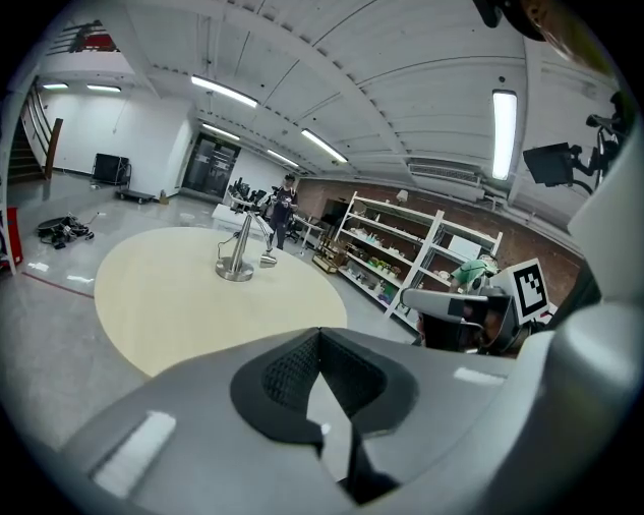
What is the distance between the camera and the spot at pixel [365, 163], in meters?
3.691 m

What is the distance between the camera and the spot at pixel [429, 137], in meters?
1.711 m

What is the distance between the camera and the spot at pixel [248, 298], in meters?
0.465 m

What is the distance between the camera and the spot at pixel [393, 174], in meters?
3.521 m

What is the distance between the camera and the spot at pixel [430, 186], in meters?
2.583 m

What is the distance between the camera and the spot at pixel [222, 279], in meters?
0.489 m

